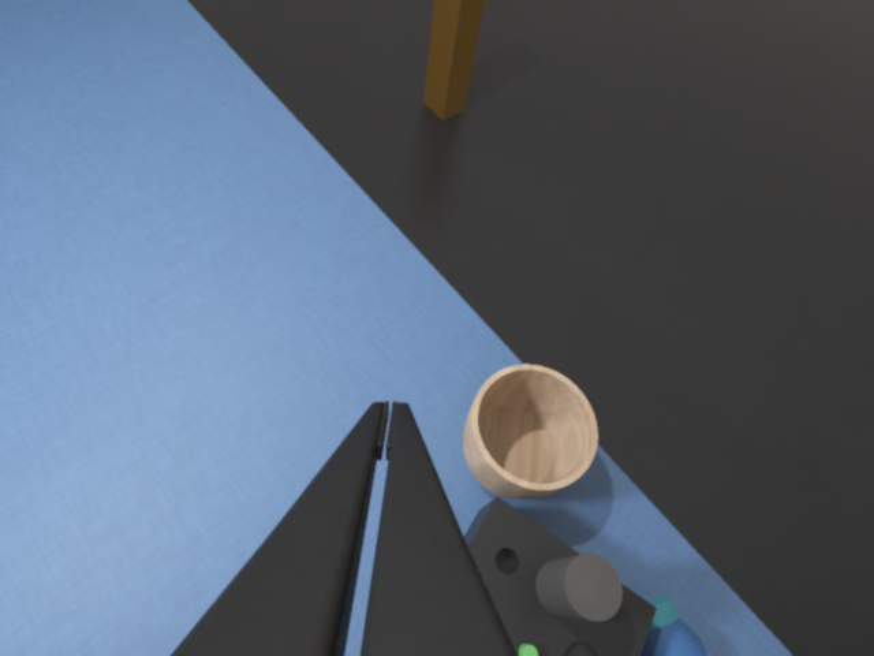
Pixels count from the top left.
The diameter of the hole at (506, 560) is 16 mm.
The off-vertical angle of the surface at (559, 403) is 3 degrees.
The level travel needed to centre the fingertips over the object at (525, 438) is 130 mm.
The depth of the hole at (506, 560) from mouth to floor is 13 mm.
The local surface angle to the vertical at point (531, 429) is 90 degrees.
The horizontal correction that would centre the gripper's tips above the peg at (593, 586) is 130 mm.
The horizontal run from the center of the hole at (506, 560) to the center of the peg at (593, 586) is 39 mm.
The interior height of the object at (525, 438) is 72 mm.
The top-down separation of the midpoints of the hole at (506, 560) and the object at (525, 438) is 96 mm.
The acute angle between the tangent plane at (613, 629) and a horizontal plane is 0 degrees.
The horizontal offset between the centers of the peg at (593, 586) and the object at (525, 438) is 109 mm.
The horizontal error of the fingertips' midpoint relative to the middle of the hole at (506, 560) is 91 mm.
